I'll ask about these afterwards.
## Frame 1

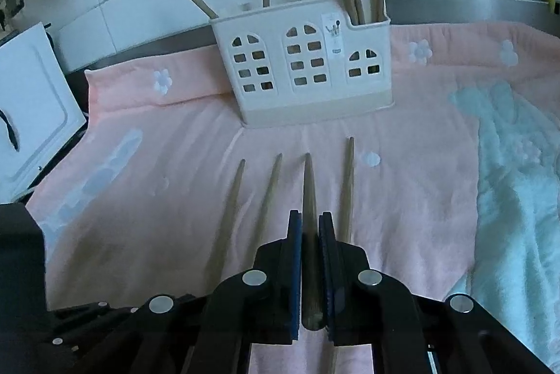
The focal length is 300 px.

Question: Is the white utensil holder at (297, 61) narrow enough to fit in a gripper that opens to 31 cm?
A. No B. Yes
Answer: B

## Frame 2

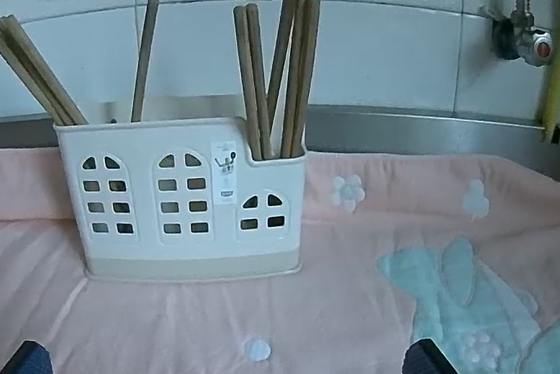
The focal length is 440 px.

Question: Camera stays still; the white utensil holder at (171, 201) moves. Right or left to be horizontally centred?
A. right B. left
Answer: A

